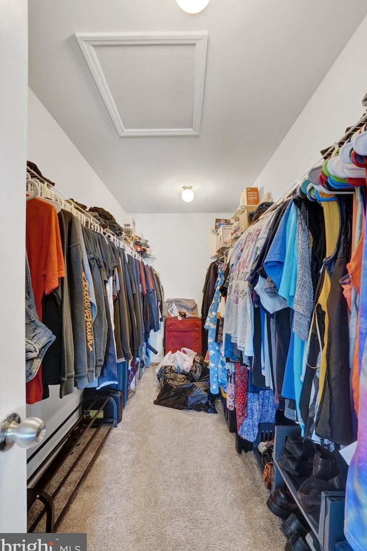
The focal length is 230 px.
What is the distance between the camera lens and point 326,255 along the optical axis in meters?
0.72

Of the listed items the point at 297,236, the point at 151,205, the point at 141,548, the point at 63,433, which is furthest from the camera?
the point at 151,205

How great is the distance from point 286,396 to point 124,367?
1.84 meters

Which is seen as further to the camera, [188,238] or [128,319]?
[188,238]

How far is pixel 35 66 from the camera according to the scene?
1.33 metres

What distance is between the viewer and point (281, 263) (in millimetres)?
851

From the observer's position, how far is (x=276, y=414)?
156 centimetres

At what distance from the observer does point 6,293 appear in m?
0.44

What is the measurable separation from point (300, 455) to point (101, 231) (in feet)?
5.85

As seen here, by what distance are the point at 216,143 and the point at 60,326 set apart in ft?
6.36

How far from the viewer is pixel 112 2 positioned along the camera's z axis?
1044mm

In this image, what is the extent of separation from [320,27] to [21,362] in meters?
1.83

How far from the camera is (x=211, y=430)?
2016 millimetres

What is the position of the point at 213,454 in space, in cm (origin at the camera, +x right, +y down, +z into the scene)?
(22, 134, 171)

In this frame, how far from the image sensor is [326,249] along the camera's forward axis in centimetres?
72

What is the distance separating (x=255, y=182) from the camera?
2.73 meters

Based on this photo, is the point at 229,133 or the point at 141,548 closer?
the point at 141,548

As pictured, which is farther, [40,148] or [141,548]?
[40,148]

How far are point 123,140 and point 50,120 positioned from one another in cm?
54

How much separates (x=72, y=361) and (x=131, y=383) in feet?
6.43

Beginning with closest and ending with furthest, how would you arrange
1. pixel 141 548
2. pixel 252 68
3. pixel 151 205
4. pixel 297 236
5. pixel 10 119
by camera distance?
pixel 10 119, pixel 297 236, pixel 141 548, pixel 252 68, pixel 151 205

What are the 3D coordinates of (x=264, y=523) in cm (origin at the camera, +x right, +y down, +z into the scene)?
(43, 131, 119)

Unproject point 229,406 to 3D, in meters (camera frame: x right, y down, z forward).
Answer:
(0.37, 1.05, 1.83)
